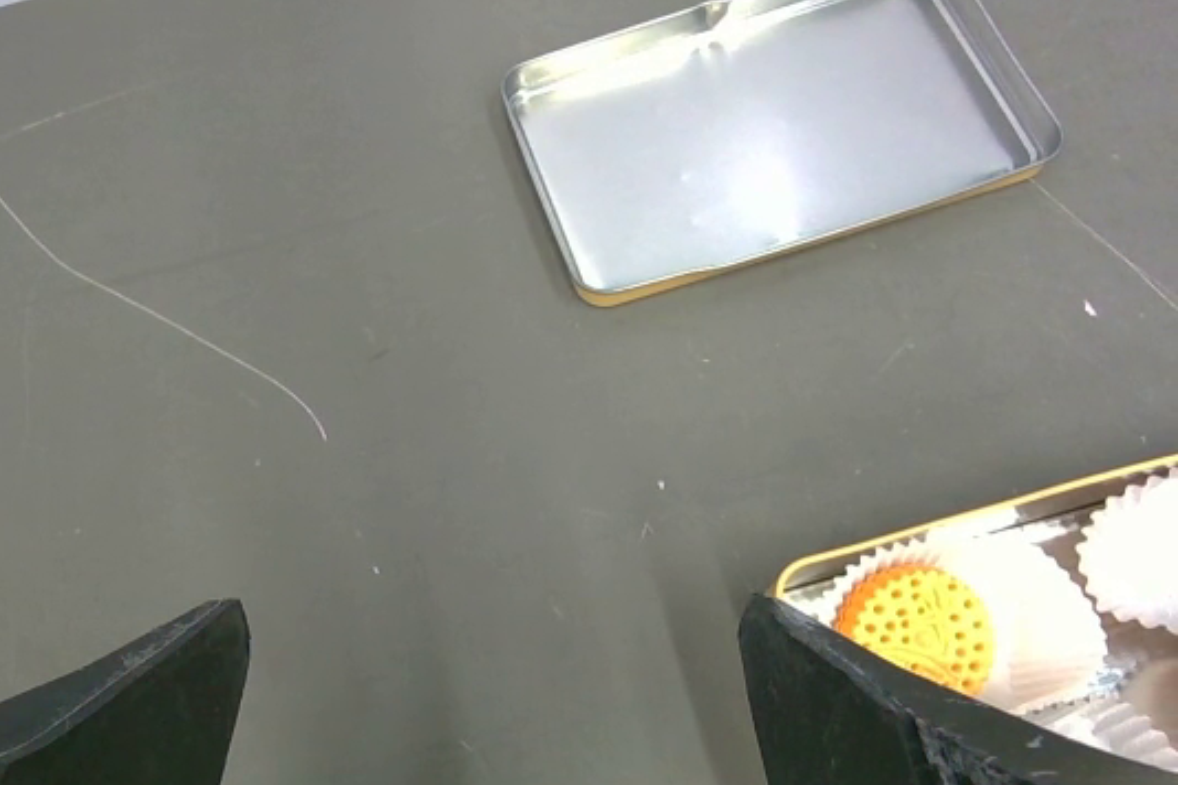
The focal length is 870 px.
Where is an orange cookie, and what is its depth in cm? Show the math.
Position in the image: (909, 614)
Opposite edges: (856, 585), (994, 654)
Size in pixels = sqrt((994 - 856)^2 + (654 - 585)^2) = 154 px
Physical size ≈ 4.6 cm
Depth = focal length * physical size / size in pixels = 870 * 4.6 / 154 = 26.0 cm
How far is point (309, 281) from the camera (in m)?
0.353
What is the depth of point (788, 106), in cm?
35.2
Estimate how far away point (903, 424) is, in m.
0.303
